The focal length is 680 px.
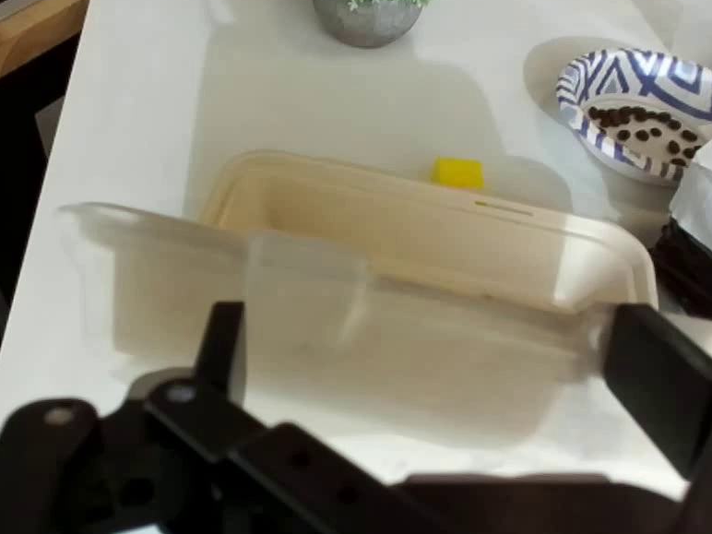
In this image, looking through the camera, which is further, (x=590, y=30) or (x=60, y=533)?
(x=590, y=30)

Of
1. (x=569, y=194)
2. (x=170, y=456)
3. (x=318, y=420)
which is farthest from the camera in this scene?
(x=569, y=194)

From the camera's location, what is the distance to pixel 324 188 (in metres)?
0.389

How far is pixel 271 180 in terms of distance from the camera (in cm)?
39.0

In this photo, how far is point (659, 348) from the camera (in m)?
0.144

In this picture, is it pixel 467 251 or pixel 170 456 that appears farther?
pixel 467 251

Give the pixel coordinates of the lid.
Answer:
[384, 361]

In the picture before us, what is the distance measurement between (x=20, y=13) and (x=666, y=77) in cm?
53.4

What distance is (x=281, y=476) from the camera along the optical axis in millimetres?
87

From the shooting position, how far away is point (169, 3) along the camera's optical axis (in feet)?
1.895

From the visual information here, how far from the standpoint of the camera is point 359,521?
8.0 centimetres

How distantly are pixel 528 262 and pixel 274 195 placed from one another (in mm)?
149

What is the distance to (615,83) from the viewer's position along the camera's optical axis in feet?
1.822

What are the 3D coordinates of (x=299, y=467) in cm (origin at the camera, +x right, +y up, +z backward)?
(-0.8, -2.6, -8.9)

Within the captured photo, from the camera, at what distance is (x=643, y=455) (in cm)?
18.4

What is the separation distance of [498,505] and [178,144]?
0.411 meters

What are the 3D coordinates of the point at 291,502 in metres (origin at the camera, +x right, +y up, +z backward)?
(-0.008, -0.029, -0.083)
